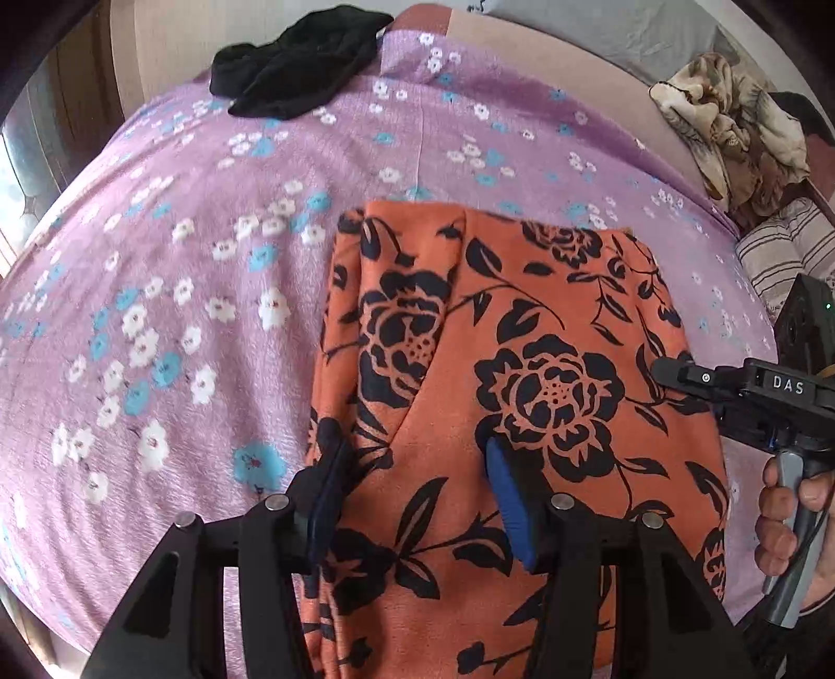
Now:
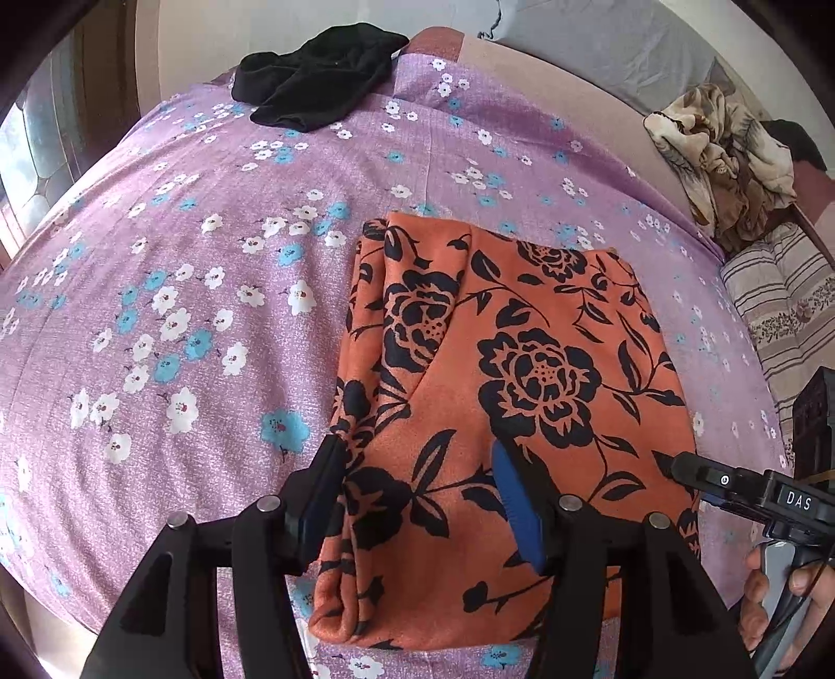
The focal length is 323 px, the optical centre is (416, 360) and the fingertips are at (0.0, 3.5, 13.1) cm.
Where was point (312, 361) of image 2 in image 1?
[286, 384]
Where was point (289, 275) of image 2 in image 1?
[261, 282]
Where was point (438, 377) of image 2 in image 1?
[426, 412]
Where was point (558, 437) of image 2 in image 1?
[572, 469]
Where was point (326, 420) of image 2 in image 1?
[303, 454]
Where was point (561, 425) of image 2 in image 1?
[575, 454]
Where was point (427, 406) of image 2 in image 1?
[413, 450]
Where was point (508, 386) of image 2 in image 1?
[506, 419]
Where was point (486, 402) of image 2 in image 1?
[483, 440]
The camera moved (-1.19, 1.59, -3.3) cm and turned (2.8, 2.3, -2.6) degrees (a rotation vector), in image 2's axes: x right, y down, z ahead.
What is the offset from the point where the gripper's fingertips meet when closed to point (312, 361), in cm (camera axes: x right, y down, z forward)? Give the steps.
Same point in image 1: (286, 384)
Lens distortion: too large to triangulate
Depth ≈ 18.7 cm
Right of the camera ≈ -6.2 cm
Down from the camera ≈ 0.1 cm
Offset = (right, down, depth) − fingertips = (-6.2, 0.1, 18.7) − (0.0, 3.5, 13.1) = (-6.2, -3.4, 5.6) cm
If I closed now, would that point be between the fingertips? no
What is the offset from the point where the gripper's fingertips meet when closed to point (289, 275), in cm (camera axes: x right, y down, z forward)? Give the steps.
Same point in image 1: (261, 282)
Lens distortion: too large to triangulate
Depth ≈ 21.3 cm
Right of the camera ≈ -9.1 cm
Down from the camera ≈ -6.0 cm
Offset = (right, down, depth) − fingertips = (-9.1, -6.0, 21.3) − (0.0, 3.5, 13.1) = (-9.1, -9.5, 8.2) cm
If I closed now, would that point be between the fingertips? no
